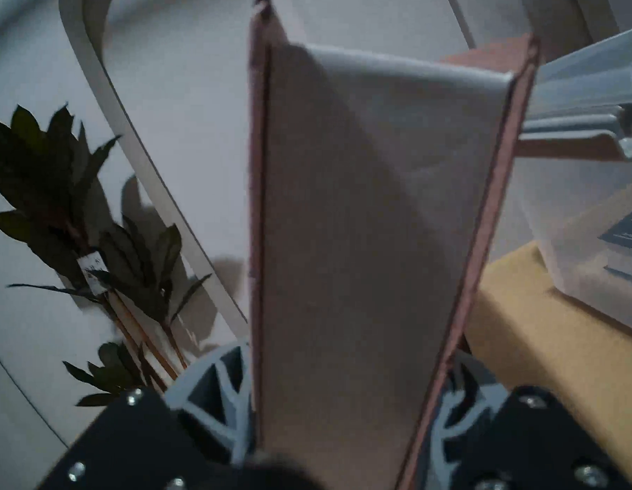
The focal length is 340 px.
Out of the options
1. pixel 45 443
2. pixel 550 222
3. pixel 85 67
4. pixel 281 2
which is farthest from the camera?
pixel 45 443

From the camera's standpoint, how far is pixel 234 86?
4.272 feet

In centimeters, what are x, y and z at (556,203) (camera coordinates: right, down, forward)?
(20.1, -3.5, 25.9)

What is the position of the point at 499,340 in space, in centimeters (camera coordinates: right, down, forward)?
(18.8, 9.9, 32.8)

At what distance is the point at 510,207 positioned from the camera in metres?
1.309

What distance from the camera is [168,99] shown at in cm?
130.2

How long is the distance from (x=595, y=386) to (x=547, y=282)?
16.1 centimetres

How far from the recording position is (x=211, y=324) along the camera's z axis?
134.4 cm

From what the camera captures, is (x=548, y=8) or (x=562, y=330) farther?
(x=548, y=8)

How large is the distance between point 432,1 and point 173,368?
166.5cm

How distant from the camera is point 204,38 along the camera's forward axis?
1252 mm

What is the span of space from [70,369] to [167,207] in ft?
2.175

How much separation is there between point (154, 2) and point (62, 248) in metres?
0.984

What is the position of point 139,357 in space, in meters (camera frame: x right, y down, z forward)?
(-0.613, 0.389, 1.158)

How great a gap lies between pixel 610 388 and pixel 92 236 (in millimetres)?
1436

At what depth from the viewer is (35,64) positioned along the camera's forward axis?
1056 millimetres

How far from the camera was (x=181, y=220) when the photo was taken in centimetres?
137.4

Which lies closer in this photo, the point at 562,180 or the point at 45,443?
the point at 562,180

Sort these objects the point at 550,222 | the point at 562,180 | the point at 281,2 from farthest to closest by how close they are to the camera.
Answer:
the point at 281,2, the point at 550,222, the point at 562,180

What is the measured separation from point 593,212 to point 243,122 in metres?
1.306

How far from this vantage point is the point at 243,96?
131.4 centimetres

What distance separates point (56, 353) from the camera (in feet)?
4.914

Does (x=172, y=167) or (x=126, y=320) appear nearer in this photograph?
(x=126, y=320)
